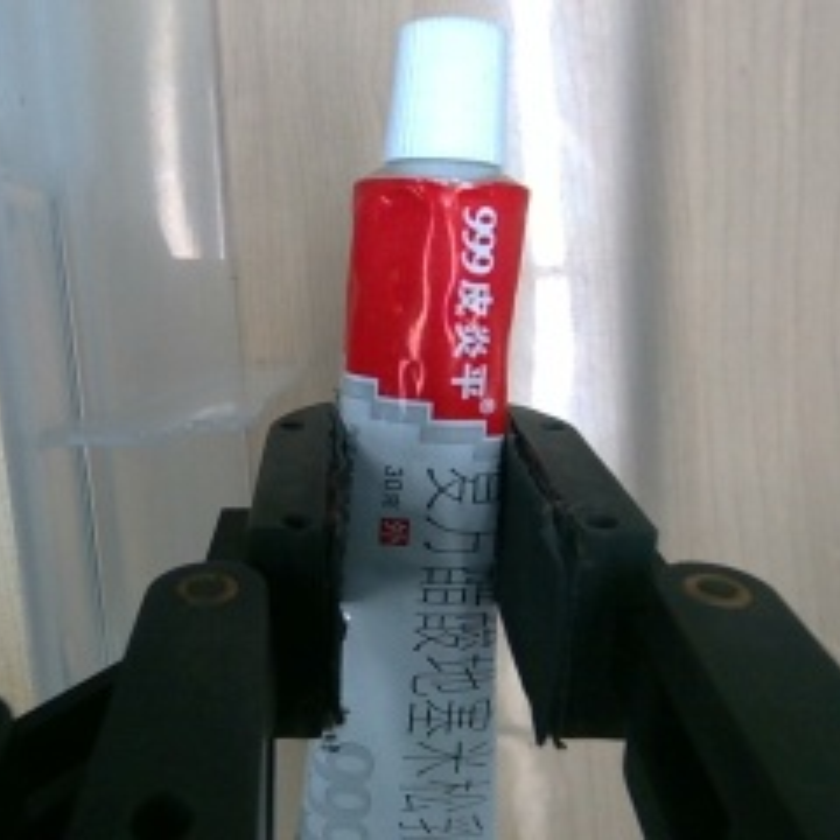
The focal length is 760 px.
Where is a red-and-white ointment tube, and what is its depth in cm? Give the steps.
Pixel: (404, 761)
Opposite edges: (346, 426), (503, 434)
Size in pixels = √((503 - 346)² + (434 - 426)²) = 157 px
Real size ≈ 2.0 cm
Distance = focal length · real size / size in pixels = 760 · 2.0 / 157 = 9.7 cm
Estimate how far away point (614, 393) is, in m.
0.184
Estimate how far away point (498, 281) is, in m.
0.093
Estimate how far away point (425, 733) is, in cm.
9.7
